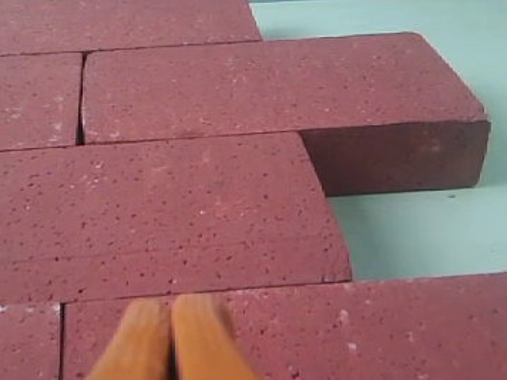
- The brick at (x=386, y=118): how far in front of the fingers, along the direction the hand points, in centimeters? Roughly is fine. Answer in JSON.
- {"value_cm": 28}
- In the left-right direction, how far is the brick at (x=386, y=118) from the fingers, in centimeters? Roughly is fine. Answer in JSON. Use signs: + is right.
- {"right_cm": 12}
